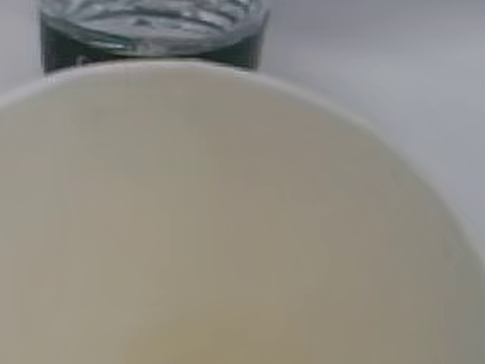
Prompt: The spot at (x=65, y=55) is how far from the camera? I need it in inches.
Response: ~7.6 inches

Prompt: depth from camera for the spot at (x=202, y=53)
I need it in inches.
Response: ~7.6 inches

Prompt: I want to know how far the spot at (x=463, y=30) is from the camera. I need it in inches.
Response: ~15.3 inches

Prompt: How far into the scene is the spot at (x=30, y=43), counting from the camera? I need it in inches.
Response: ~13.1 inches

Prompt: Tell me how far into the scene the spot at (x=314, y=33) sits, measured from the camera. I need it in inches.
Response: ~14.5 inches

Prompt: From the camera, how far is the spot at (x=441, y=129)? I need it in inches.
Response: ~12.7 inches

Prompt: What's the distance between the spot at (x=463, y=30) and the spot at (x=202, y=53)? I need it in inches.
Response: ~8.9 inches

